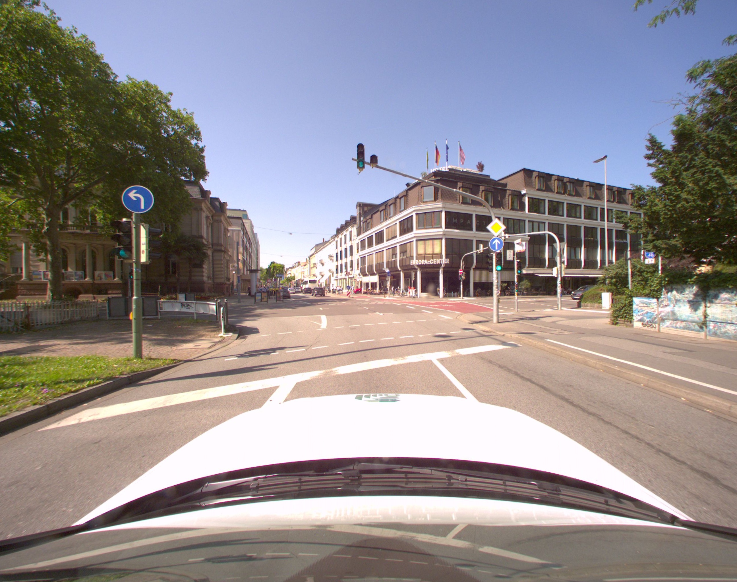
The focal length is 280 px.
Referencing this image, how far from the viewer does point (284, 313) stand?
52.0ft

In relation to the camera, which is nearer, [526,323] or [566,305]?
[526,323]

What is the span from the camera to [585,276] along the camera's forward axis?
152 feet

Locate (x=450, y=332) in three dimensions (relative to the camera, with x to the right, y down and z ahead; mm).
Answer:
(2647, 1485, 9522)

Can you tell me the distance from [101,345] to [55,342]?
1.51 metres

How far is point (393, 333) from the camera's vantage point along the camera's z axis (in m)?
9.33

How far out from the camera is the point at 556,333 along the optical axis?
28.2 feet

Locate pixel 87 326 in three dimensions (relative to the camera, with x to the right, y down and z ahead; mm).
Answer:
(-11050, 1404, 10648)

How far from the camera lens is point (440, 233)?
3333cm

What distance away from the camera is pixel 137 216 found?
19.9 feet

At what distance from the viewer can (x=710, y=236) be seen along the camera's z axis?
22.1 ft

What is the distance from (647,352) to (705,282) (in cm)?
370

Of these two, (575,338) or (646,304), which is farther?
(646,304)

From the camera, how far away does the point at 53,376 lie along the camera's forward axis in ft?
14.9

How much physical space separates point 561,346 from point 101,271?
39.3 m

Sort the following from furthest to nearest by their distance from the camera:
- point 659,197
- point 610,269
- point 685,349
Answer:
point 610,269
point 659,197
point 685,349

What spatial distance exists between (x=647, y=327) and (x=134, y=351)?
14.5 metres

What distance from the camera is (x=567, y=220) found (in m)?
41.3

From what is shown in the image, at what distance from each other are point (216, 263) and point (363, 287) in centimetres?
2631

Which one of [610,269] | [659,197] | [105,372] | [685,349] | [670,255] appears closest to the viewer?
[105,372]

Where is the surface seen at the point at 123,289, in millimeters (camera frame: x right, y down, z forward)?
(-25113, 28, 27690)

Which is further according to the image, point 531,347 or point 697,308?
point 697,308

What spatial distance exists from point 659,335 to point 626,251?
13.1 feet
